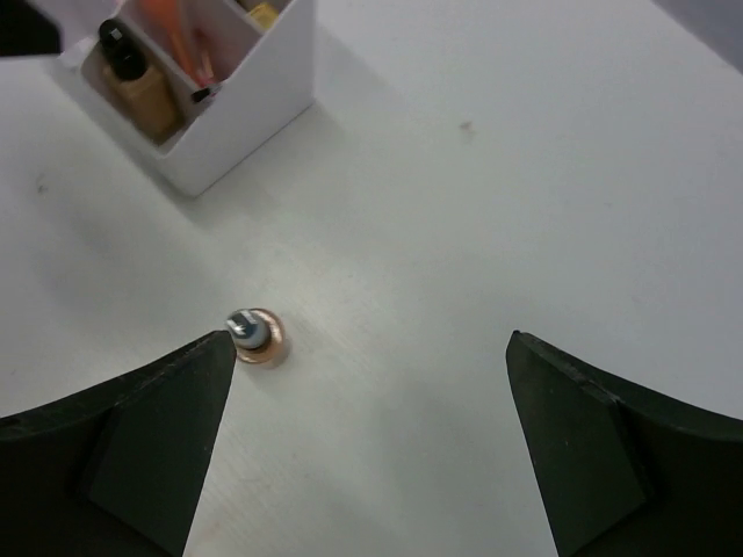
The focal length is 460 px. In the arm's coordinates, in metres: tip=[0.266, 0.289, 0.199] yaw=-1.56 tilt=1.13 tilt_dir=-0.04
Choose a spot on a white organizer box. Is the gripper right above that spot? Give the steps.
White organizer box: pixel (264, 69)
Spot straight below the gripper: (348, 376)
Error right in the image: about -0.060 m
Error up in the image: about 0.193 m
Image right, in the arm's axes = (cos(yaw), sin(yaw)) = (cos(-1.56), sin(-1.56)) = (0.011, -1.000)
Image up, in the arm's axes = (-sin(yaw), cos(yaw)) = (1.000, 0.011)
Move = error right * image right + error up * image up = -0.060 * (0.011, -1.000) + 0.193 * (1.000, 0.011) = (0.192, 0.062) m
New position = tip + move = (0.266, 0.289) + (0.192, 0.062) = (0.458, 0.351) m
Length of the move = sqrt(0.192^2 + 0.062^2) = 0.202 m
Lined up (within 0.02 m)? 0.202 >= 0.02, so no
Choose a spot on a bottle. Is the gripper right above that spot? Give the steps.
Bottle: pixel (132, 76)
Spot straight below the gripper: (348, 376)
Error right in the image: about -0.149 m
Error up in the image: about 0.193 m
Image right, in the arm's axes = (cos(yaw), sin(yaw)) = (cos(-1.56), sin(-1.56)) = (0.011, -1.000)
Image up, in the arm's axes = (-sin(yaw), cos(yaw)) = (1.000, 0.011)
Move = error right * image right + error up * image up = -0.149 * (0.011, -1.000) + 0.193 * (1.000, 0.011) = (0.191, 0.151) m
New position = tip + move = (0.266, 0.289) + (0.191, 0.151) = (0.457, 0.440) m
Length of the move = sqrt(0.191^2 + 0.151^2) = 0.243 m
Lined up (within 0.02 m)? 0.243 >= 0.02, so no
